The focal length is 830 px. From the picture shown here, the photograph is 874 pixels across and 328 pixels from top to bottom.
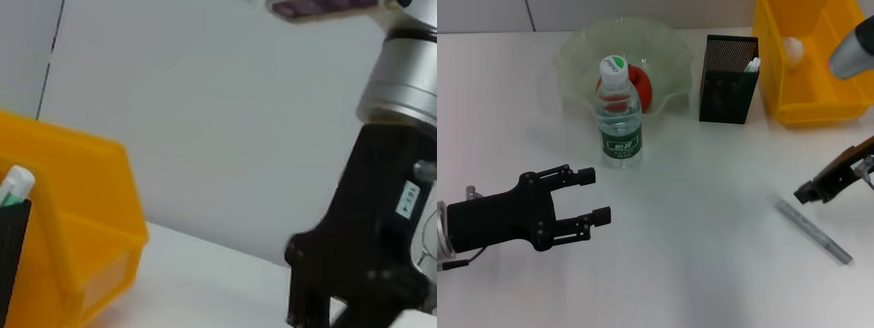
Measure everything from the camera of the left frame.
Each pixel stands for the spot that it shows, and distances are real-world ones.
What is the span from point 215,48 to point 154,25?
0.073m

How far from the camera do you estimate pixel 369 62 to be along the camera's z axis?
2.776 ft

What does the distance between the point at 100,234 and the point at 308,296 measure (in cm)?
16.9

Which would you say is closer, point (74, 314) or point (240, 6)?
point (74, 314)

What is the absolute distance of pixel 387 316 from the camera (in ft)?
1.585

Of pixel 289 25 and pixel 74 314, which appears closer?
pixel 74 314

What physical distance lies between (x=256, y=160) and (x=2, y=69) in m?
0.281

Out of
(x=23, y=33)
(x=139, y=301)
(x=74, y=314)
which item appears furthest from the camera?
(x=23, y=33)

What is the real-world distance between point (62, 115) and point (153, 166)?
12.1 centimetres

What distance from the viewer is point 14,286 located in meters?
0.439

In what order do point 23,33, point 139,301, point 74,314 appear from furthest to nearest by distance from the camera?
1. point 23,33
2. point 139,301
3. point 74,314

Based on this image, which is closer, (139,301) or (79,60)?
(139,301)

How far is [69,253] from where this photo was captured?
47.8 cm

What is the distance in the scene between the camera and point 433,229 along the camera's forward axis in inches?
84.10

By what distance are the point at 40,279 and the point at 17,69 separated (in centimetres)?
42.1

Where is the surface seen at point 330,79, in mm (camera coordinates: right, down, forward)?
(114, -87, 857)

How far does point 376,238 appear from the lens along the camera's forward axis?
1.585 ft

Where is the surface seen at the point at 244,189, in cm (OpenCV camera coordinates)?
(2.7, 2.7, 89.2)

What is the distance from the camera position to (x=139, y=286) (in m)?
0.692

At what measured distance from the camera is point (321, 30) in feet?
2.795

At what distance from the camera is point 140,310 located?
0.642m

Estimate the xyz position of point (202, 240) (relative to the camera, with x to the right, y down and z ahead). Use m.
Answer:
(-0.017, 0.080, 0.884)

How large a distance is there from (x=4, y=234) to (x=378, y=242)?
208 millimetres
